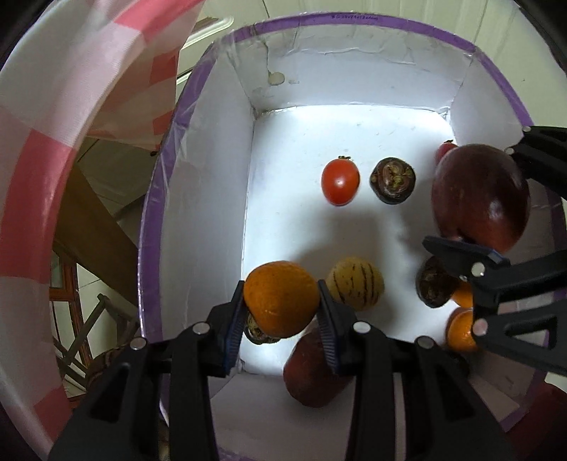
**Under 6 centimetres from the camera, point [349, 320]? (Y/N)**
N

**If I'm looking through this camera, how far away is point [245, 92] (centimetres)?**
19.7 centimetres

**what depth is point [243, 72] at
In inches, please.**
6.7 inches

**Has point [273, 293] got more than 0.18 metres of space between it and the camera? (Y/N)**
N

